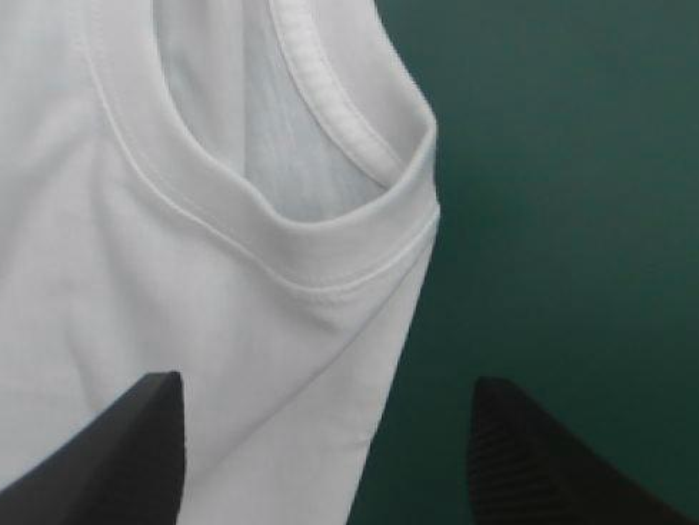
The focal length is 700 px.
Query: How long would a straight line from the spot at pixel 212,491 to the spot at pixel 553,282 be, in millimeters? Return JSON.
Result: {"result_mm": 118}
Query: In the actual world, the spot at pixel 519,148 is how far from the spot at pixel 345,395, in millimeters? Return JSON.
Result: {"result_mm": 85}
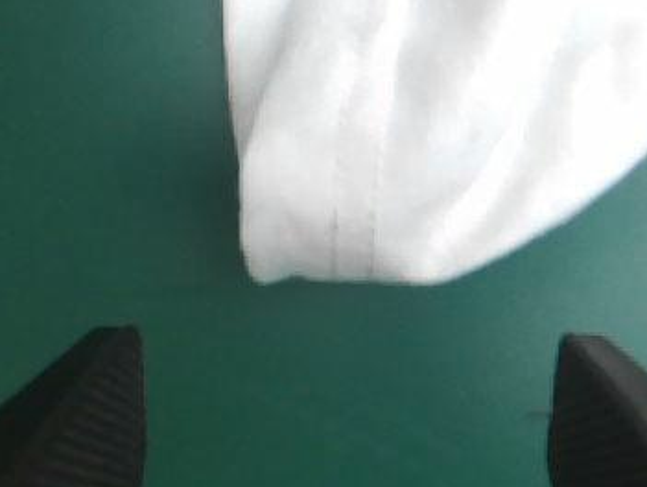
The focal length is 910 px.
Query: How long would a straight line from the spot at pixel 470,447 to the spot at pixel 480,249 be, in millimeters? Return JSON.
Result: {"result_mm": 50}
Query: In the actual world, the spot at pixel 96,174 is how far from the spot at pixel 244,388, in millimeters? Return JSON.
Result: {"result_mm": 50}
